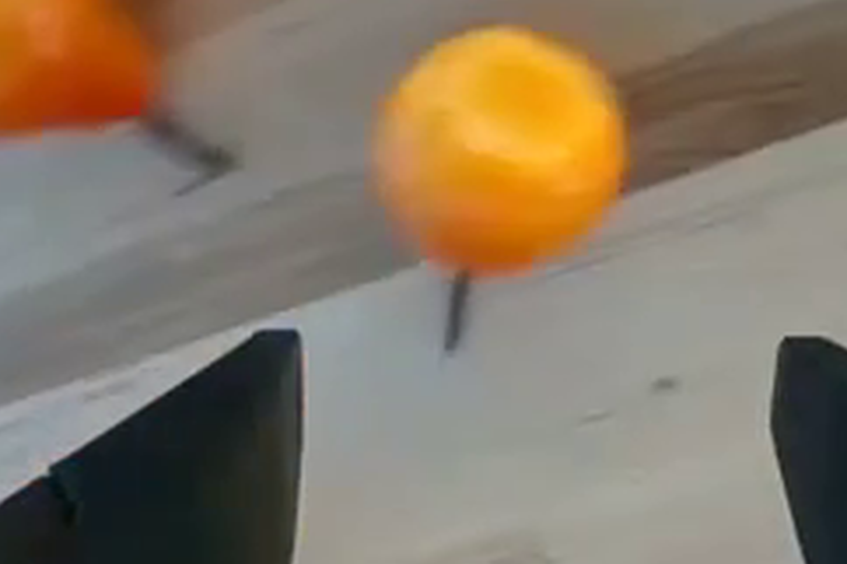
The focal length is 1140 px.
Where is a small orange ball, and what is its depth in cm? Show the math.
Location: (502, 145)
Opposite edges: (411, 239), (586, 64)
Span in pixels = √((586 - 411)² + (239 - 64)²) = 247 px
Actual span ≈ 3.1 cm
Distance = focal length × actual span / span in pixels = 1140 × 3.1 / 247 = 14.3 cm
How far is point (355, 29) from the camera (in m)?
0.164
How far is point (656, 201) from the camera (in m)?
0.164
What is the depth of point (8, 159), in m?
0.183
